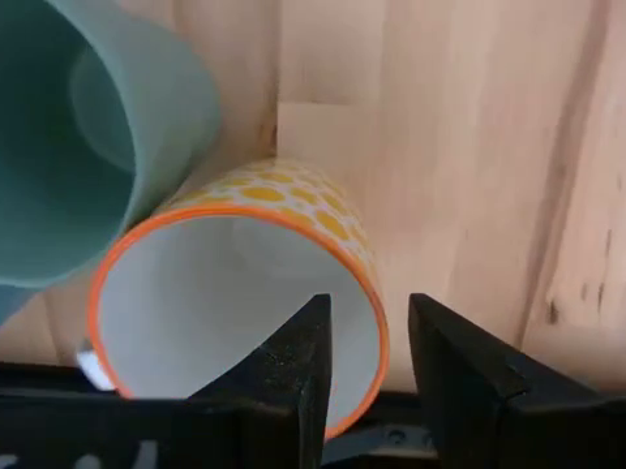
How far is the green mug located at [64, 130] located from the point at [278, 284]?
12 cm
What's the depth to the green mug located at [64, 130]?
19 cm
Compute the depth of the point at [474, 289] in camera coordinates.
22 cm
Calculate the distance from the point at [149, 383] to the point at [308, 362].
8 cm
